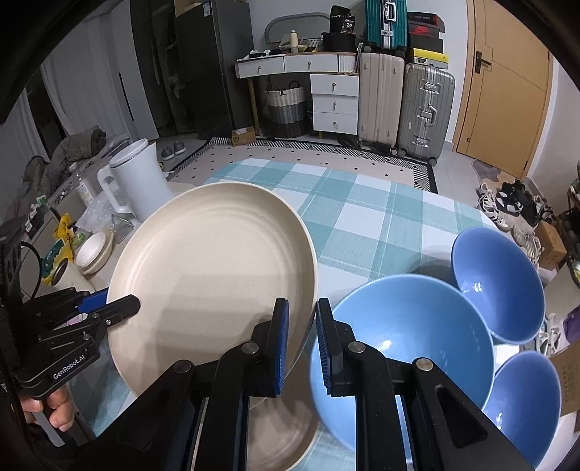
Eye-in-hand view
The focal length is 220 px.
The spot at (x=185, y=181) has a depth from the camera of 140.6 cm.
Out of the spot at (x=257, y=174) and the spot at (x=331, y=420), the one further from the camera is the spot at (x=257, y=174).
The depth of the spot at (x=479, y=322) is 14.1 cm.
